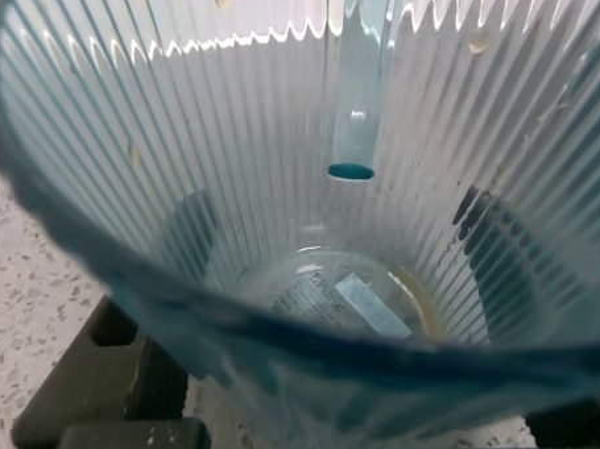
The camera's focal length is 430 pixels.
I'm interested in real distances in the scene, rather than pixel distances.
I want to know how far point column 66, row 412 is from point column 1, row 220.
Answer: Somewhere around 5.2 inches.
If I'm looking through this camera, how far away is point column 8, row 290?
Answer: 5.8 inches, roughly.
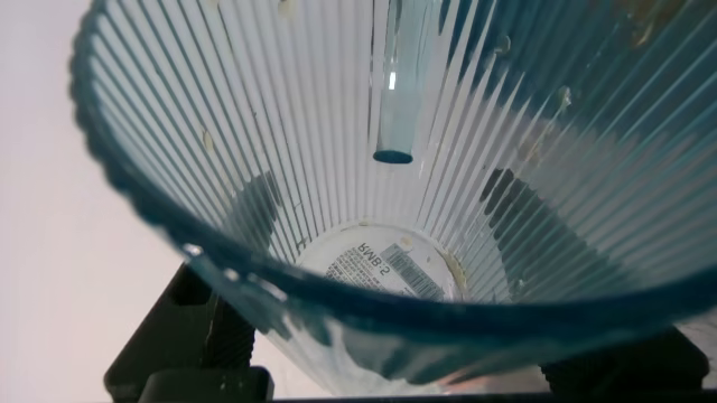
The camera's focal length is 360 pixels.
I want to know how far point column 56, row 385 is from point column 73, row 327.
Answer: Somewhere around 1.6 inches.
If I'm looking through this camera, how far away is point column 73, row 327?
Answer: 10.5 inches, roughly.
